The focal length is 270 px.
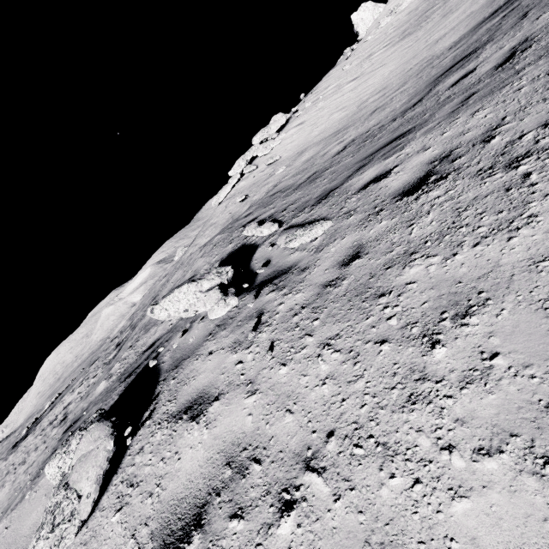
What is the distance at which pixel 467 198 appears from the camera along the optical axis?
265 centimetres

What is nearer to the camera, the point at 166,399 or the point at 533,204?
the point at 533,204

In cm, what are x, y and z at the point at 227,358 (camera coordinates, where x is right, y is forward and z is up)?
(-54, 314, -96)

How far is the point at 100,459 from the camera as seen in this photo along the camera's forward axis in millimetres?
2768

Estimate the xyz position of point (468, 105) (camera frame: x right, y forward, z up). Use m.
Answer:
(3.06, 4.33, 2.66)

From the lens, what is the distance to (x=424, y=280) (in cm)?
220

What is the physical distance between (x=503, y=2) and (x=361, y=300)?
13.2 metres

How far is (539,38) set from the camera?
15.8 feet

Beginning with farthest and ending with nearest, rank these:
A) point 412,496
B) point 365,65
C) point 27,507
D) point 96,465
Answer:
point 365,65, point 27,507, point 96,465, point 412,496

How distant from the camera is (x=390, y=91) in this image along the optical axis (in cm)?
1077

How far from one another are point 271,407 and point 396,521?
1.10m

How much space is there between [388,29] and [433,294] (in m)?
28.4

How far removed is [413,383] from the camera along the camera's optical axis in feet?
5.41

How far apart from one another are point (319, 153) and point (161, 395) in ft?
31.2

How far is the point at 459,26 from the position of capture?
445 inches

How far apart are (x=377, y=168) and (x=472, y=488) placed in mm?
4591

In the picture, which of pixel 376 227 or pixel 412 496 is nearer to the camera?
pixel 412 496

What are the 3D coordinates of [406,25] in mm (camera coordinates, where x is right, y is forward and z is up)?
(9211, 19203, 17433)

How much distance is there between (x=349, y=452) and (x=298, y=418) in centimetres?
46

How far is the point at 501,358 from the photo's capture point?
4.81 ft

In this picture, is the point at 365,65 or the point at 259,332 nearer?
the point at 259,332

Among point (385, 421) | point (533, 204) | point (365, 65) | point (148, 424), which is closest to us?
point (385, 421)

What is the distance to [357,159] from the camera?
21.5 ft
